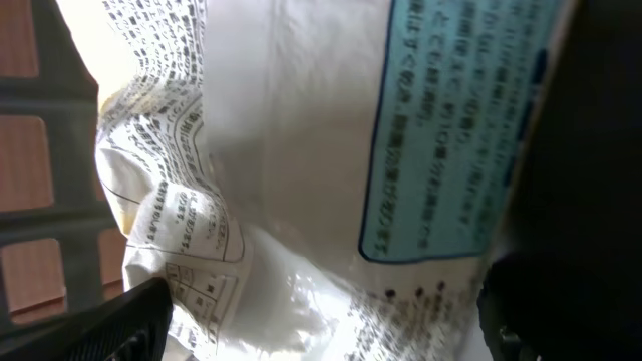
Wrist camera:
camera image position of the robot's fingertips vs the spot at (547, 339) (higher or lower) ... Higher
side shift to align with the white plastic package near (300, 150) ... Left: 0.004 metres
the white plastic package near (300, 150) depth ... 0.065 metres
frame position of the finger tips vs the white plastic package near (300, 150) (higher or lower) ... Lower
